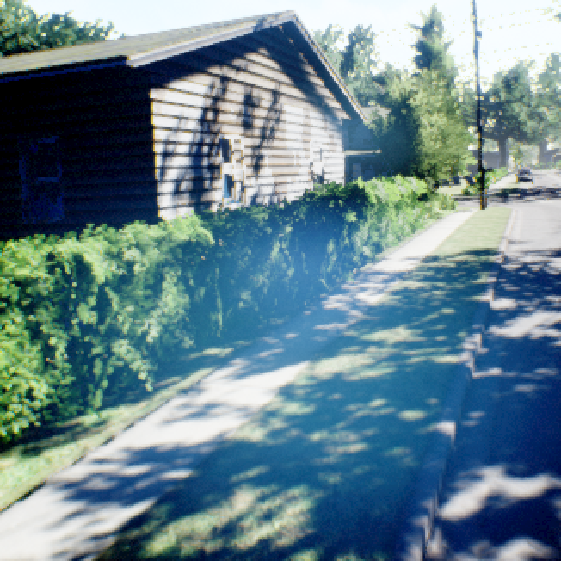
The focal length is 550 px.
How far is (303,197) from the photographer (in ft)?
45.3

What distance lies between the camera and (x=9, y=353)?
5.72 metres

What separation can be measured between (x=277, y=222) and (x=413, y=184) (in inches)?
474

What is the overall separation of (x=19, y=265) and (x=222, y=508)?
3041mm

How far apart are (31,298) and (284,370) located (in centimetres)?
320

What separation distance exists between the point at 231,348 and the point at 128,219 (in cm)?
303

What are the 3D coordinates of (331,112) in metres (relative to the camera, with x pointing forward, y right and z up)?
(17.26, 1.67, 5.52)

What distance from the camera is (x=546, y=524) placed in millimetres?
4233

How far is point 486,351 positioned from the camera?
788 centimetres

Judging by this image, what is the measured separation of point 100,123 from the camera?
386 inches

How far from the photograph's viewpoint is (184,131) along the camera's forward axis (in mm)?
10153

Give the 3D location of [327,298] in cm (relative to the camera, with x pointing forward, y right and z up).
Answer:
(1138, 100, -30)

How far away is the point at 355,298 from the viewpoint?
11.2m

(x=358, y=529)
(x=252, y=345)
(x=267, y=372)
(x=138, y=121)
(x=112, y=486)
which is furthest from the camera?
(x=138, y=121)

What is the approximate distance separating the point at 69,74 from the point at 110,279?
12.5 ft

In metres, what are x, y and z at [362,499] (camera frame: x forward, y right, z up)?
(4.57, 0.66, -1.66)

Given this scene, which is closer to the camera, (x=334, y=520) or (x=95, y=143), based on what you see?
(x=334, y=520)

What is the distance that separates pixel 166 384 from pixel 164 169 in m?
3.87

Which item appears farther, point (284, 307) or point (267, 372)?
point (284, 307)

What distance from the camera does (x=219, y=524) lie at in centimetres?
448

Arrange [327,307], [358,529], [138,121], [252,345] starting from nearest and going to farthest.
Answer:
[358,529] → [252,345] → [138,121] → [327,307]

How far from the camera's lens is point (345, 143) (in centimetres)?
5945

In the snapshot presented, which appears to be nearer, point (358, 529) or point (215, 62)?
point (358, 529)
